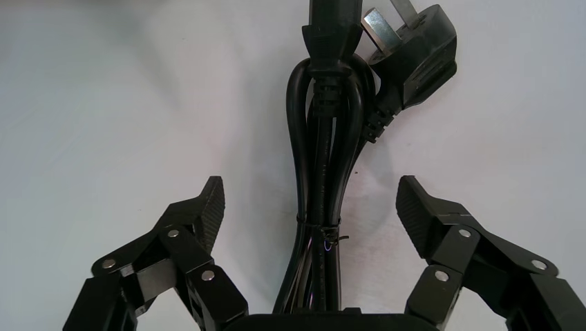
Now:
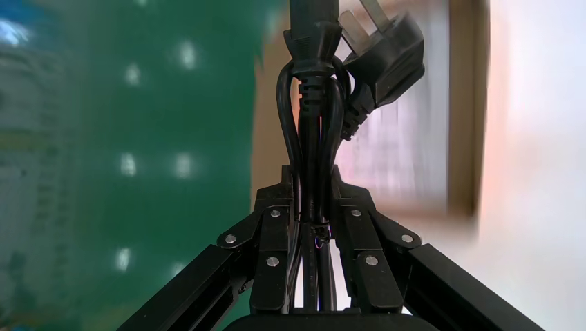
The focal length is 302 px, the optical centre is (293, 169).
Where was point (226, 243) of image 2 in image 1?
on the gripper
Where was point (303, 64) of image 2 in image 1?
moved
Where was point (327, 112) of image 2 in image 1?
moved
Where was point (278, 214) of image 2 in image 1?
on the gripper
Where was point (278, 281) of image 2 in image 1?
on the gripper
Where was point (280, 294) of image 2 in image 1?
on the gripper
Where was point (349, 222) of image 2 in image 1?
on the gripper
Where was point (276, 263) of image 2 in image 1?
on the gripper
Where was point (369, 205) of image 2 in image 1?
on the gripper
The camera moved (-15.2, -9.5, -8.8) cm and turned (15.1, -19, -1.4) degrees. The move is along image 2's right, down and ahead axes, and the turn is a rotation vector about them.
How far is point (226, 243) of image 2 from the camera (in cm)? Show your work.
In image 1: it moves with the camera, so can't triangulate
Depth by eye ≈ 10.4 cm
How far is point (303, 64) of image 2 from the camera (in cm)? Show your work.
In image 1: it moved, so can't triangulate
Depth by eye ≈ 13.0 cm
